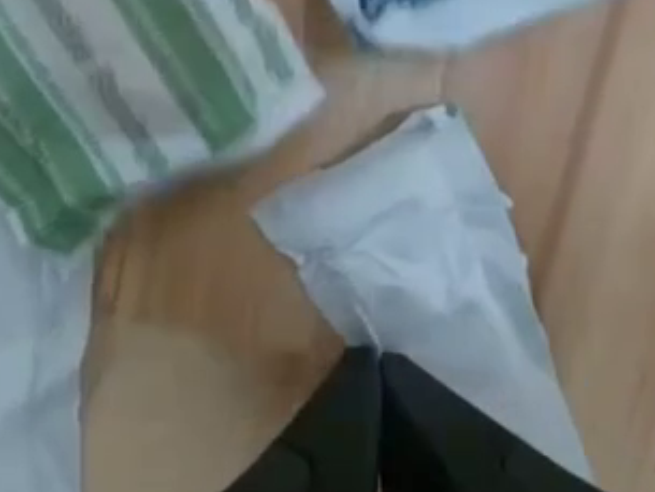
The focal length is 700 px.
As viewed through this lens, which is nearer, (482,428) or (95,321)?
(482,428)

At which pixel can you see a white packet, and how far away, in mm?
(428, 280), 102 mm

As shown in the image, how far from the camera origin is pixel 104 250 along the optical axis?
9.7 centimetres

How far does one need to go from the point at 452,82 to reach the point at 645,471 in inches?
2.91

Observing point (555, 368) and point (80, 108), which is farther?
point (555, 368)

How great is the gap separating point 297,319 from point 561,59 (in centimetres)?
5.4

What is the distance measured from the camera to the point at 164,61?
88 mm

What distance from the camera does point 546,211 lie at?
4.17 inches

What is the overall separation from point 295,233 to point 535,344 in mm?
41

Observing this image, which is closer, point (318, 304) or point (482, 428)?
point (482, 428)

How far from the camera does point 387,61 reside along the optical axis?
0.320ft

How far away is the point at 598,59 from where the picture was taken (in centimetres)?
10.2

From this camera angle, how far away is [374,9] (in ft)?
0.304

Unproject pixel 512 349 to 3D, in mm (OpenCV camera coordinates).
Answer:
(28, 16, 106)

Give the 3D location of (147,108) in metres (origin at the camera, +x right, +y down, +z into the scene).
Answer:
(-0.023, -0.018, 0.090)

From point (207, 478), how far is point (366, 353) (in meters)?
0.032

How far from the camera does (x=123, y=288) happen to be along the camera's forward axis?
0.098 m

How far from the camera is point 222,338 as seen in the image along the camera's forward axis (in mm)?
102
